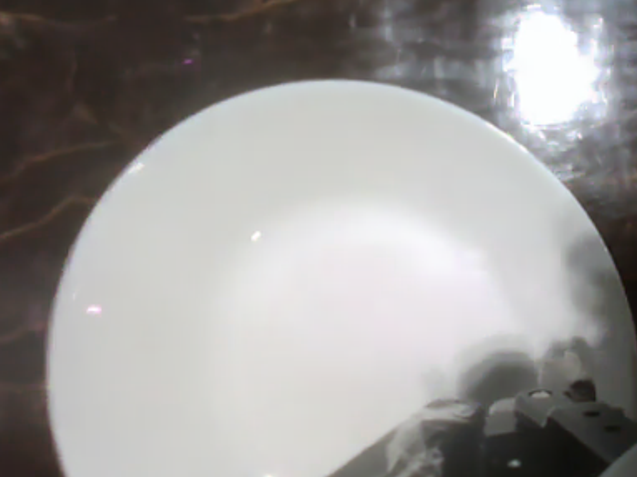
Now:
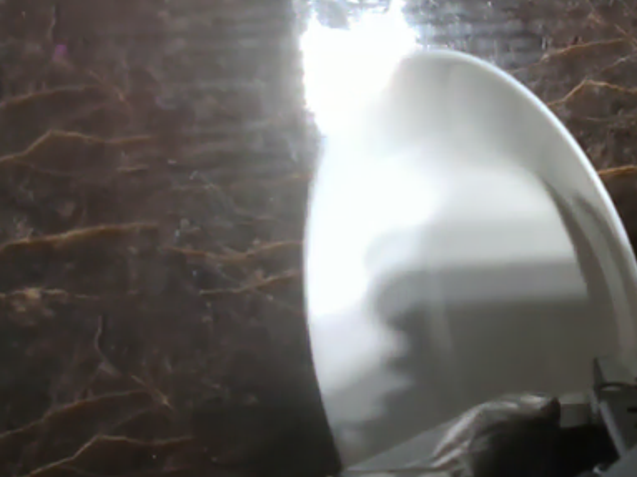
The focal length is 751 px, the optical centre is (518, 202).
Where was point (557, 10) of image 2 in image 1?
out of view
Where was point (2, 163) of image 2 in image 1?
[24, 234]
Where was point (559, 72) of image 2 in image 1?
out of view
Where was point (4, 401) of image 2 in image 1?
out of view
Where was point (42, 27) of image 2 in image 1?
[64, 74]
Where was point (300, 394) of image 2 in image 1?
out of view
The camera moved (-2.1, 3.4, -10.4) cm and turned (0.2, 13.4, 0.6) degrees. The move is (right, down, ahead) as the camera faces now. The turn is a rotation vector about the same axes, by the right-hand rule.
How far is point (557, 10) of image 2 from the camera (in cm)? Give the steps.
Match in image 1: out of view, so can't triangulate
Depth: about 38.9 cm
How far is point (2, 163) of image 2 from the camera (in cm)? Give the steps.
Match in image 1: (24, 234)
Lens distortion: small
With the camera's turn undone = (24, 234) rotated by (-0.2, -13.4, -0.6) degrees = (-280, 251)
Parallax in x = -280 - 2 = -282 px
Pixels from centre = -280 - 518 = -798 px
Depth = (focal length * move right - pixels from centre * move ahead) / parallax = (751 * (-2.1) - (-798) * (-10.4)) / (-282) = (-1577.1 - 8299.2) / (-282) = -9876.3 / (-282) = 35.0 cm
